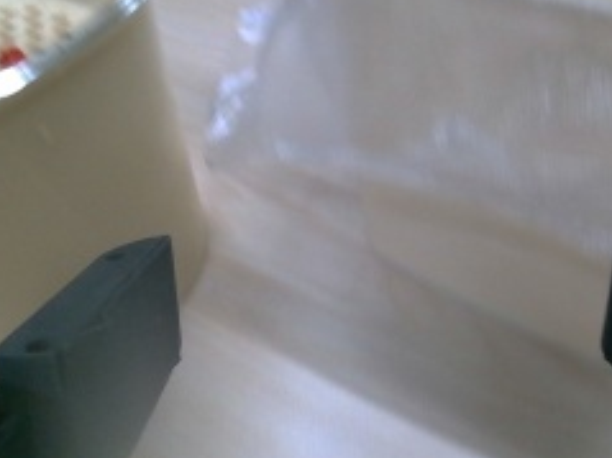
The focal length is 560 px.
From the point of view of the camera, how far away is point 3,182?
6.60 inches

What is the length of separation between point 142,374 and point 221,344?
0.158m

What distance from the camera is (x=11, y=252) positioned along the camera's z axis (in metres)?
0.183

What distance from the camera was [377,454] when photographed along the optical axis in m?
0.202

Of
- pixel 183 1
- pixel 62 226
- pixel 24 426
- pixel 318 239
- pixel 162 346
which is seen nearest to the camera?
pixel 24 426

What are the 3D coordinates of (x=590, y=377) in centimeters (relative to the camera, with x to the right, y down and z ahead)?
(11.1, 5.8, 20.9)

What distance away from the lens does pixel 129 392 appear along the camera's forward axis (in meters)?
0.082

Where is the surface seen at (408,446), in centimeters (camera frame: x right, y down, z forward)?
(3.8, 8.0, 20.3)

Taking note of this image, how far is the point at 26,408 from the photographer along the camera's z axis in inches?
2.64

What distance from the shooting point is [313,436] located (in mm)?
210

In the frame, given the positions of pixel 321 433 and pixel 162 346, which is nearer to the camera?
pixel 162 346

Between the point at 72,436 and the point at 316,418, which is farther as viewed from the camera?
the point at 316,418

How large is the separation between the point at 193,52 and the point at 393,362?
28.2cm

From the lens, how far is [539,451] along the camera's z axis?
195 millimetres

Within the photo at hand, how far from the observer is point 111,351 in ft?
0.253

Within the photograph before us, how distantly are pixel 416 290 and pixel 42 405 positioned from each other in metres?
0.196

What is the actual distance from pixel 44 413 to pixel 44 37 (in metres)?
0.198

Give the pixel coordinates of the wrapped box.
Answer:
(569, 139)
